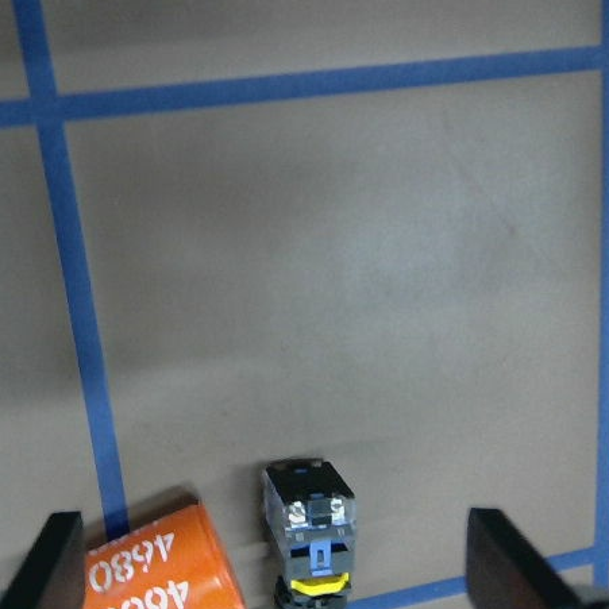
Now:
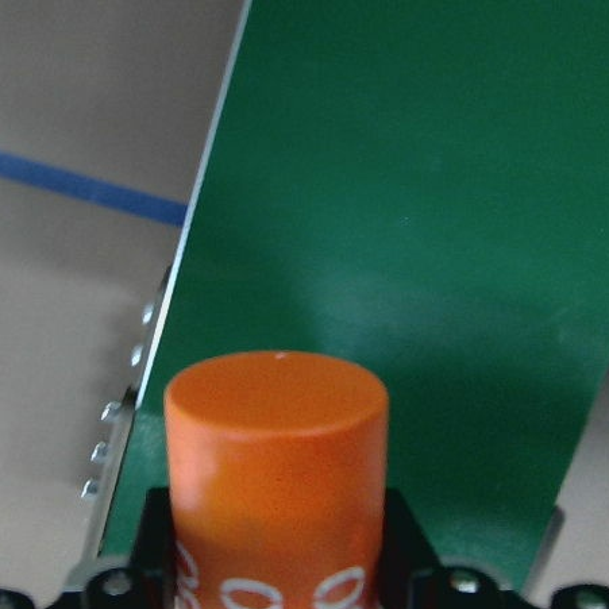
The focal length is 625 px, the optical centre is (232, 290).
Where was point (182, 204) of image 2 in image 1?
out of view
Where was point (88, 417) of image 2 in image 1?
out of view
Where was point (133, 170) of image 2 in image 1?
out of view
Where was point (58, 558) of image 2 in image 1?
out of view
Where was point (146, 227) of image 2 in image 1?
out of view
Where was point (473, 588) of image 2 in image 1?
on the gripper
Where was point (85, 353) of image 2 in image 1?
out of view
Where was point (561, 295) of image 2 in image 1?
out of view
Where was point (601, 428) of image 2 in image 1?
out of view
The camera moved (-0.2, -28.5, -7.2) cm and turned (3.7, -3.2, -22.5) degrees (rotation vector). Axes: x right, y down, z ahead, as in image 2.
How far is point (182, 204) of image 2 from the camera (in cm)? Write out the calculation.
Match in image 1: out of view, so can't triangulate
Estimated depth ≈ 26.4 cm
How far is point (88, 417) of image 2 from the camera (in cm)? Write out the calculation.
Match in image 1: out of view, so can't triangulate
Estimated depth ≈ 27.9 cm
